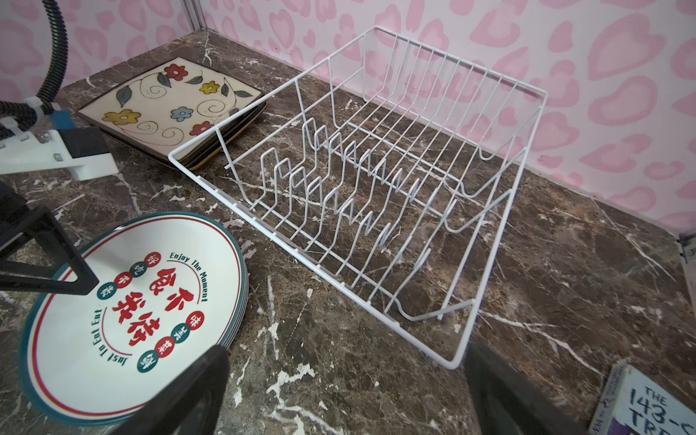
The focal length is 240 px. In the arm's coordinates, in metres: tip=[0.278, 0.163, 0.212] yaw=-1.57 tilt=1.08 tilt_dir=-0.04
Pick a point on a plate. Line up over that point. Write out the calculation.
Plate: pixel (110, 343)
Where the gripper would land: (330, 383)
Error right in the image ≈ -0.227 m
Error up in the image ≈ 0.033 m
Image right, in the arm's axes = (cos(yaw), sin(yaw)) = (cos(-1.57), sin(-1.57)) = (0.001, -1.000)
Image up, in the arm's axes = (-sin(yaw), cos(yaw)) = (1.000, 0.001)
Move = error right · image right + error up · image up = -0.227 · (0.001, -1.000) + 0.033 · (1.000, 0.001) = (0.033, 0.227) m
Goal = tip + move = (0.278, 0.163) + (0.033, 0.227) = (0.311, 0.390) m
Distance to move = √(0.033² + 0.227²) = 0.229 m
Lined up before moving (within 0.02 m)? 0.229 ≥ 0.02, so no
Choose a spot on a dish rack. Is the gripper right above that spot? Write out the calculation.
Dish rack: pixel (378, 186)
Where the gripper would land: (330, 383)
Error right in the image ≈ 0.074 m
Error up in the image ≈ 0.264 m
Image right, in the arm's axes = (cos(yaw), sin(yaw)) = (cos(-1.57), sin(-1.57)) = (0.001, -1.000)
Image up, in the arm's axes = (-sin(yaw), cos(yaw)) = (1.000, 0.001)
Move = error right · image right + error up · image up = 0.074 · (0.001, -1.000) + 0.264 · (1.000, 0.001) = (0.264, -0.074) m
Goal = tip + move = (0.278, 0.163) + (0.264, -0.074) = (0.542, 0.089) m
Distance to move = √(0.264² + (-0.074)²) = 0.274 m
Lined up (within 0.02 m)? 0.274 ≥ 0.02, so no
